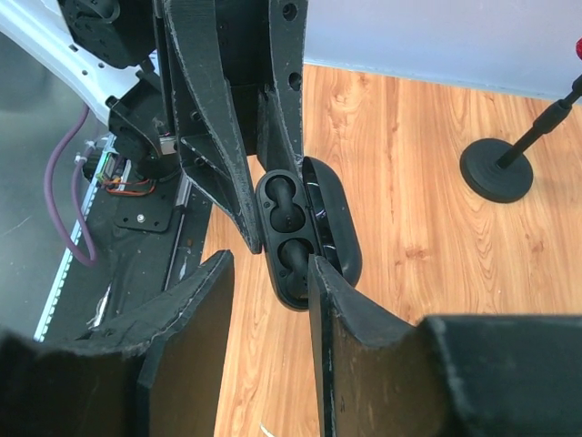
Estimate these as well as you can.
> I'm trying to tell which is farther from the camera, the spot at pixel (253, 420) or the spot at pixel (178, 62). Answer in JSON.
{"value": "spot at pixel (253, 420)"}
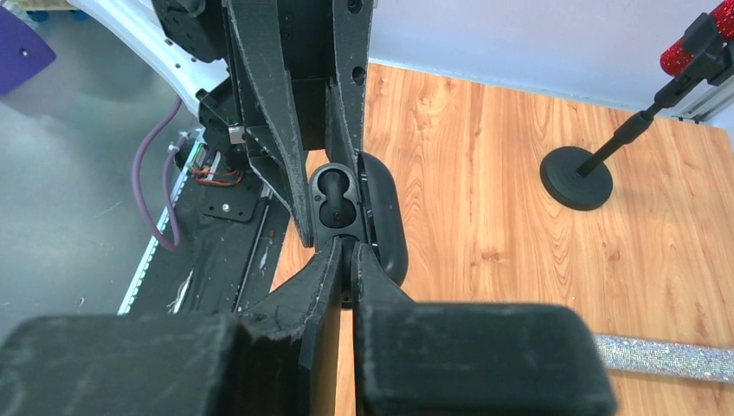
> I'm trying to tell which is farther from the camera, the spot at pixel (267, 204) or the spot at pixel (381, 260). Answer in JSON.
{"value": "spot at pixel (267, 204)"}
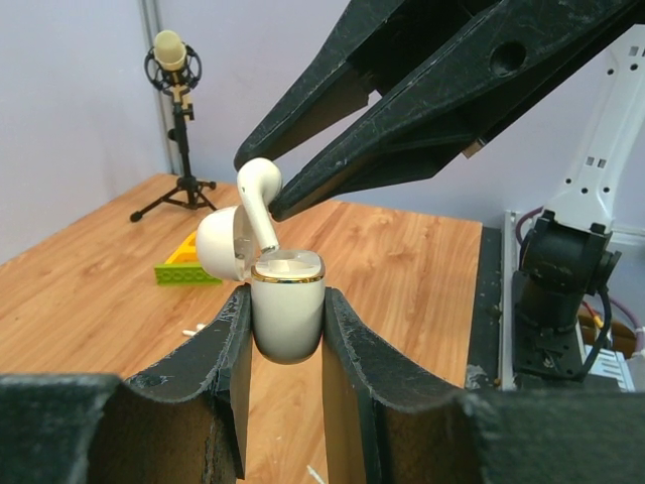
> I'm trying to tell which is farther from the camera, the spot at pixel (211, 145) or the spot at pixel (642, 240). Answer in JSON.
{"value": "spot at pixel (211, 145)"}
